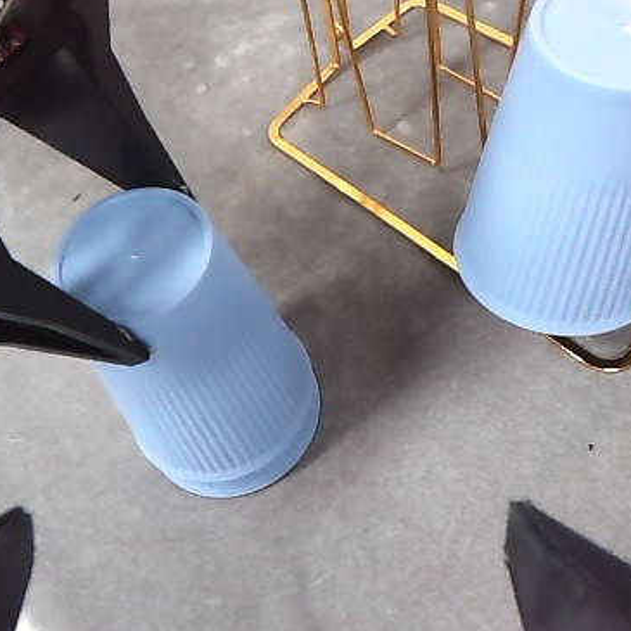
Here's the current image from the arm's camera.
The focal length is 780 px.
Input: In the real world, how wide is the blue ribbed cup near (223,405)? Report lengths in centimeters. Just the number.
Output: 6.6
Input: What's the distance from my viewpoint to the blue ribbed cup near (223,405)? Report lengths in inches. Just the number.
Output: 11.1
